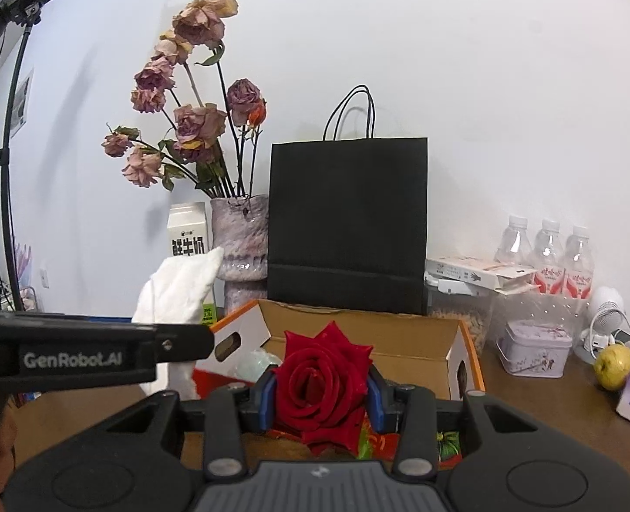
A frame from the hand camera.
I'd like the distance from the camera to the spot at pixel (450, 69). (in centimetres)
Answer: It's 46.5 cm away.
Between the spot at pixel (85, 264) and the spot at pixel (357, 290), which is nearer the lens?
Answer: The spot at pixel (357, 290) is closer.
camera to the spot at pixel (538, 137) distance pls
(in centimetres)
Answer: It's 42.9 cm away.
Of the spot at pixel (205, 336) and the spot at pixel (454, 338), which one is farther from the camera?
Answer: The spot at pixel (454, 338) is the farther one.
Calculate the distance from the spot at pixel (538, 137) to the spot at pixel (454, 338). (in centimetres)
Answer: About 37.3 cm.
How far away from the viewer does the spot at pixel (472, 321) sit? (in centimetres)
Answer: 43.1 cm, roughly.
